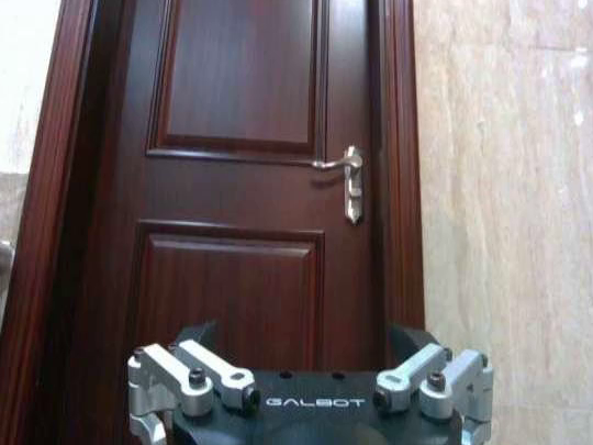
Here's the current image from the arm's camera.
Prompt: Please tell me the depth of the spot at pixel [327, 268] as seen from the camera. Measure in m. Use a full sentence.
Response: The spot at pixel [327, 268] appears at a camera distance of 0.845 m.

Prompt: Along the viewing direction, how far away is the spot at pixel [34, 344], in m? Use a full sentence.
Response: The range from the camera to the spot at pixel [34, 344] is 0.688 m.

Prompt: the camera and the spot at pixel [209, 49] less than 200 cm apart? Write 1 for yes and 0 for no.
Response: 1

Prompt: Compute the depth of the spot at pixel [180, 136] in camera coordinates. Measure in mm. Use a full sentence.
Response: The spot at pixel [180, 136] is at a depth of 894 mm.

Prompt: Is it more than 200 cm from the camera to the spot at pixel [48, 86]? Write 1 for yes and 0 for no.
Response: 0

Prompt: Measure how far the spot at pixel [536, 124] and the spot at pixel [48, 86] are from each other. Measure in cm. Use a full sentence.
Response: The Euclidean distance from the spot at pixel [536, 124] to the spot at pixel [48, 86] measures 111.4 cm.

